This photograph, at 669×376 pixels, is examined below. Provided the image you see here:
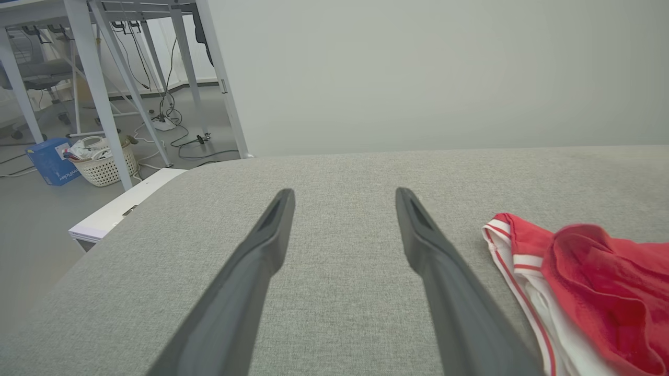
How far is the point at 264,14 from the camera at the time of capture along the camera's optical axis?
0.547 meters

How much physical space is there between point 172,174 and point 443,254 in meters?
0.976

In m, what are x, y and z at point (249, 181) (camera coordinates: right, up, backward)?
(-0.129, -0.004, -0.390)

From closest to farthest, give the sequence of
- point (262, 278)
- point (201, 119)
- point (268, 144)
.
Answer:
1. point (262, 278)
2. point (268, 144)
3. point (201, 119)

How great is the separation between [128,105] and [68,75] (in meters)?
0.559

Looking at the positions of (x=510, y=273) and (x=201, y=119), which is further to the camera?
(x=201, y=119)

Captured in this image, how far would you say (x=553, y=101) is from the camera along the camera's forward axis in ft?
1.874

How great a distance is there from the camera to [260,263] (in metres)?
0.072

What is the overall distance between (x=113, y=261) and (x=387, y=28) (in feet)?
1.991

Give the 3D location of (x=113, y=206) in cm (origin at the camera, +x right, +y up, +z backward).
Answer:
(-63.9, -7.8, -71.6)

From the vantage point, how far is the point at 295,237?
0.275m

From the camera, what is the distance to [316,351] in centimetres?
18.4

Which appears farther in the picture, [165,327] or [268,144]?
[268,144]

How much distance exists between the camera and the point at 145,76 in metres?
2.321

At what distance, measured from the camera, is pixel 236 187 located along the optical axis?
0.380 meters

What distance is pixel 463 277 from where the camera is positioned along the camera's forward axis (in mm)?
66

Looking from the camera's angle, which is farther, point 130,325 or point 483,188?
point 483,188

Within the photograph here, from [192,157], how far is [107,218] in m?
0.752

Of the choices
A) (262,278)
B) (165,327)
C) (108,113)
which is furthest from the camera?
(108,113)

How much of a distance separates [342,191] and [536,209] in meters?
0.225

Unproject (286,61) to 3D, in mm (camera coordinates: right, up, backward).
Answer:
(-112, 277, -596)

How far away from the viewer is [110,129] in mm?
888

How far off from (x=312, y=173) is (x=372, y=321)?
0.783ft
